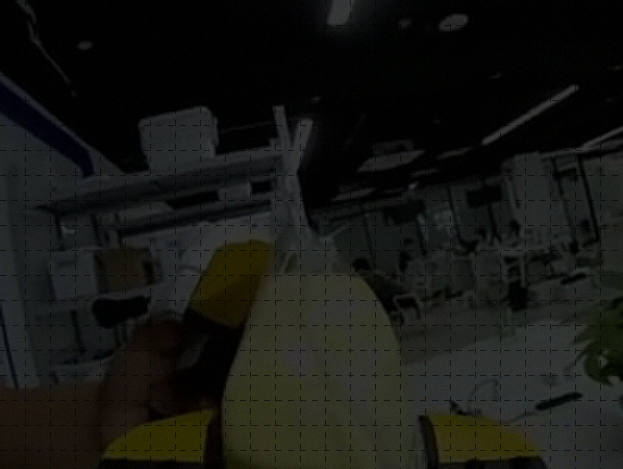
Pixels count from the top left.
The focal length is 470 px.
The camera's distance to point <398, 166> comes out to 18.8 ft.
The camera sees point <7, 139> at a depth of 7.1 ft.
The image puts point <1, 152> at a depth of 6.8 ft.
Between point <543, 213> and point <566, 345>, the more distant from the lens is point <543, 213>.
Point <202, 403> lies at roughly 0.8 ft from the camera.
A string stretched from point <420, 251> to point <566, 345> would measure 14.6 ft.
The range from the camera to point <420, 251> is 18.8 ft.
